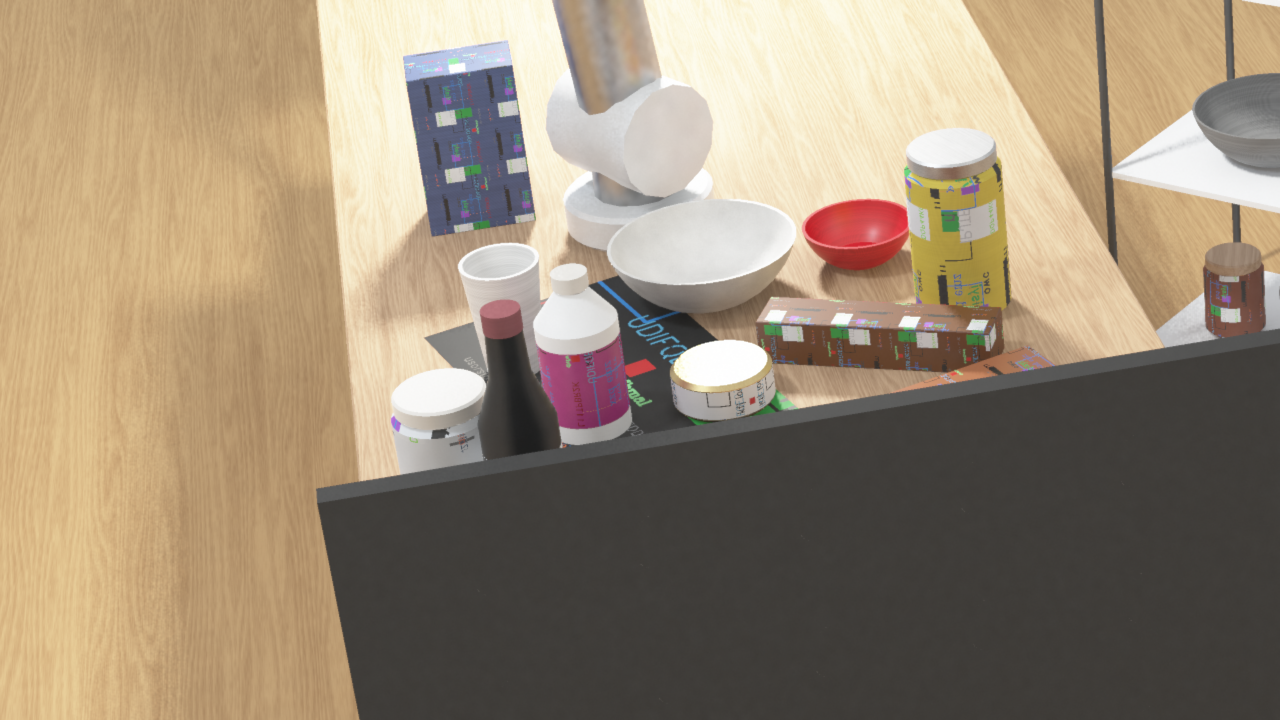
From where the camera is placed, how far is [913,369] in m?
2.682

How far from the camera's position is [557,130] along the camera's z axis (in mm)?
2955

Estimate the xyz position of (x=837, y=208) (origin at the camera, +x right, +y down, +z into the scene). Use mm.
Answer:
(177, -136, 2901)

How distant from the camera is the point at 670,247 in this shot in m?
2.895

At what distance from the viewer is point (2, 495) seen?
13.544 feet

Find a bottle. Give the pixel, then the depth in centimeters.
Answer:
(582, 359), 260.3 centimeters

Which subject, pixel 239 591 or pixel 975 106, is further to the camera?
pixel 239 591

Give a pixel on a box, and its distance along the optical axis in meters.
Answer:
(469, 137), 2.983 meters

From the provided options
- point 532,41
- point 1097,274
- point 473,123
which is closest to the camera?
point 1097,274

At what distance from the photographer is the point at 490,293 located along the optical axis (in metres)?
2.706

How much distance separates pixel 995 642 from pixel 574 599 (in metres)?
0.303

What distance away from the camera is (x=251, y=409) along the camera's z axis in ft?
13.952

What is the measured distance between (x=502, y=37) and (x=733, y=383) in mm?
918

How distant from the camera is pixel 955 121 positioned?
311.2 centimetres

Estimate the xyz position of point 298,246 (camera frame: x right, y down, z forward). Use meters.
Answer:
(-0.495, -0.164, 4.679)

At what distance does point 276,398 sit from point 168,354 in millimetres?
232

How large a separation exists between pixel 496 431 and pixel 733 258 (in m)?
0.558

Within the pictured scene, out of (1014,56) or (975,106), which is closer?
(975,106)

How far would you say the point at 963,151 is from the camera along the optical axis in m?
2.692
